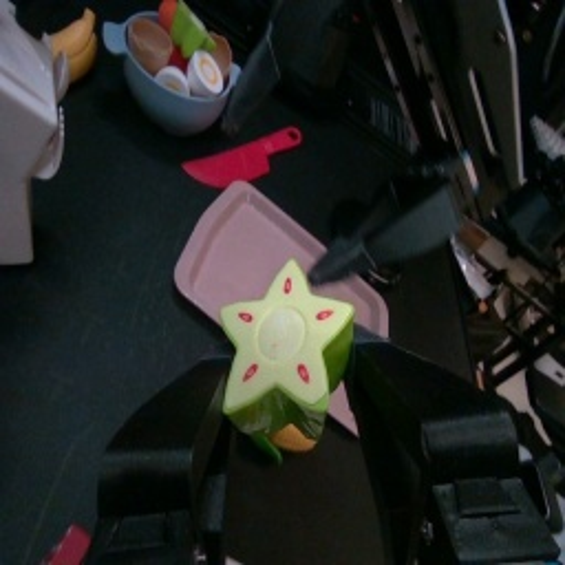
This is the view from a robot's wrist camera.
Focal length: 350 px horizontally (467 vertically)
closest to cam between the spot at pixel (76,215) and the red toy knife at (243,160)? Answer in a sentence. The spot at pixel (76,215) is in front.
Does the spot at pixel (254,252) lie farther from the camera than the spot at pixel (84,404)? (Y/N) Y
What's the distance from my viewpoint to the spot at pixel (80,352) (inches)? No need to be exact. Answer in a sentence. I'd say 10 inches.
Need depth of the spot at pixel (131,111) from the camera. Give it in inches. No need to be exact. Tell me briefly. Somewhere near 15 inches.
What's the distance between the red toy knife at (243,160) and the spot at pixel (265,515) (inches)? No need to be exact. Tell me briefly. Close to 12 inches.
